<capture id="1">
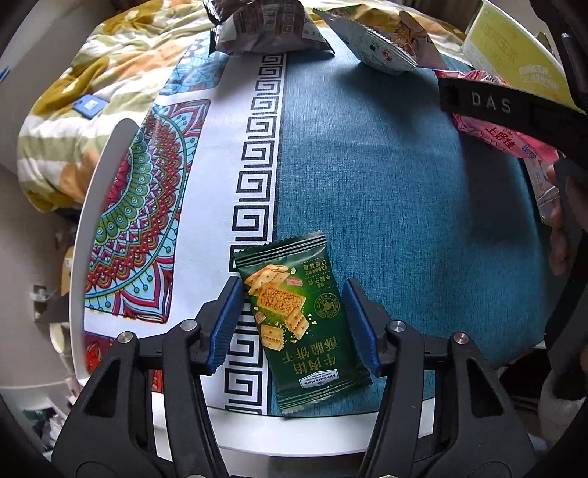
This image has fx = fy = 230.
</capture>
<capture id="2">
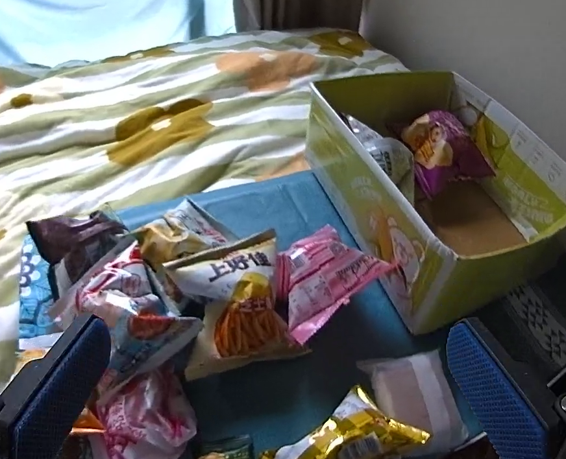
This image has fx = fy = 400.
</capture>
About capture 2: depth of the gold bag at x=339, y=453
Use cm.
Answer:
25.7cm
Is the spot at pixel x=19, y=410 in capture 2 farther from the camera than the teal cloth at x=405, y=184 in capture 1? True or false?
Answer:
false
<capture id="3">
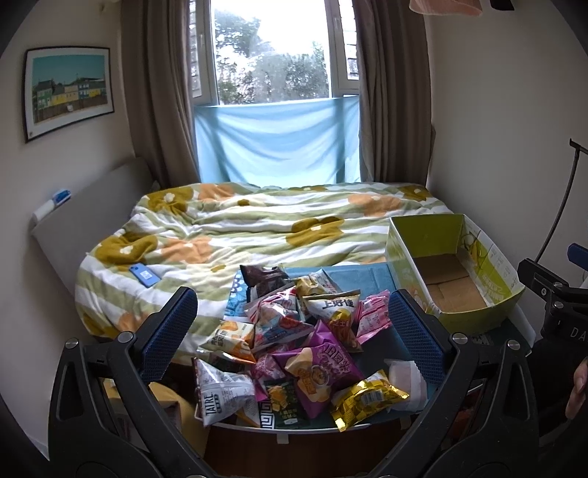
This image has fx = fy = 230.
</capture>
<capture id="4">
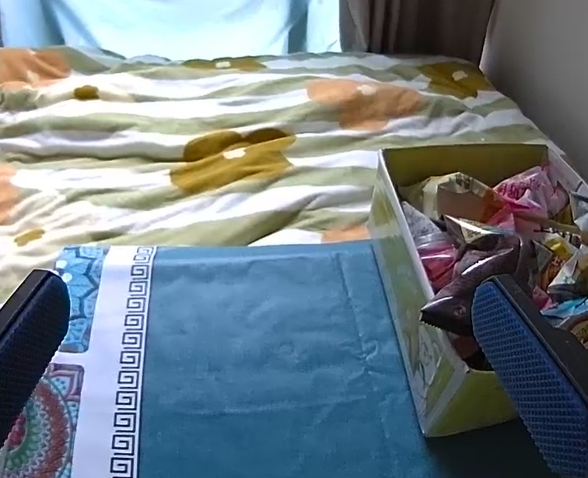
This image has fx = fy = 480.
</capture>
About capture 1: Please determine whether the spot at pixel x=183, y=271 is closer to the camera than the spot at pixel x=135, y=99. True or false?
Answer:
true
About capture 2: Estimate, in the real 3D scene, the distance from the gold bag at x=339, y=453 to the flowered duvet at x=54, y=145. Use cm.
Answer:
90.0cm
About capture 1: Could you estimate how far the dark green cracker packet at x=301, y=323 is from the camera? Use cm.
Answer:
10.0cm
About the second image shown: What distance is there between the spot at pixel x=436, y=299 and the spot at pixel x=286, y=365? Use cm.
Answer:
14.6cm
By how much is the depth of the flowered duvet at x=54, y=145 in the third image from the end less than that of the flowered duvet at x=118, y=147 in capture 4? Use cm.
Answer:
17.3cm
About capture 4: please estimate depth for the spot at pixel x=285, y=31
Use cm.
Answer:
151.6cm
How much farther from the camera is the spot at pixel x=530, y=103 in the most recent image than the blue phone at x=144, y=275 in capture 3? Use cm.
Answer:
51.4cm
